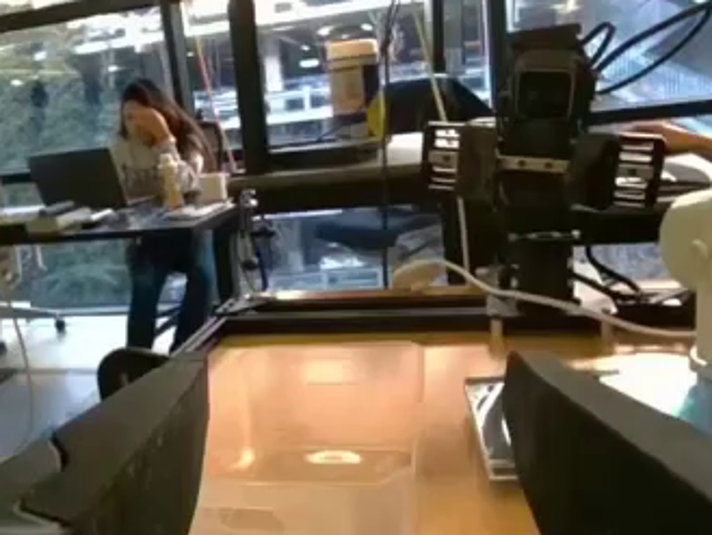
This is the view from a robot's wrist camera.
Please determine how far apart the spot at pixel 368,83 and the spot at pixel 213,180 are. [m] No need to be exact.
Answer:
Looks like 1.18 m.
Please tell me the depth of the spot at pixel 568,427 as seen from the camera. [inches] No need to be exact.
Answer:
I'd estimate 3 in.
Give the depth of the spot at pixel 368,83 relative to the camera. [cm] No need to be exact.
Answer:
The spot at pixel 368,83 sits about 152 cm away.
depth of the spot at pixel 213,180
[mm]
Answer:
Estimated at 2561 mm.
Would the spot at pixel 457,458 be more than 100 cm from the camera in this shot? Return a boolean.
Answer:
False
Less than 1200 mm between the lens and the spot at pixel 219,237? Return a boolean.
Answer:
False
